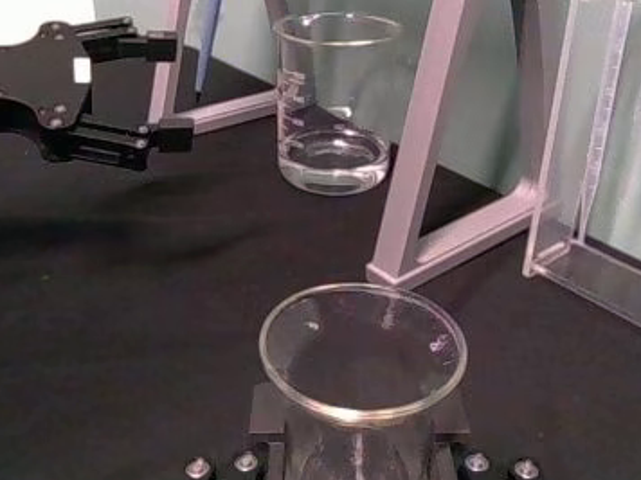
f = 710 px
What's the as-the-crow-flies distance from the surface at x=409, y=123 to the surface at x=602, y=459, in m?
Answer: 0.192 m.
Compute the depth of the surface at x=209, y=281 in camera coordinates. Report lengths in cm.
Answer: 42.9 cm.
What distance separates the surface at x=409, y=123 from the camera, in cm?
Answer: 39.0 cm.
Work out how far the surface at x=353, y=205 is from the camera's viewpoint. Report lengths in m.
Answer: 0.513 m.
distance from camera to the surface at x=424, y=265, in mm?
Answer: 426 mm.
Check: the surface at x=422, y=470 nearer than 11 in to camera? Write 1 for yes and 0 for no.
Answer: 1
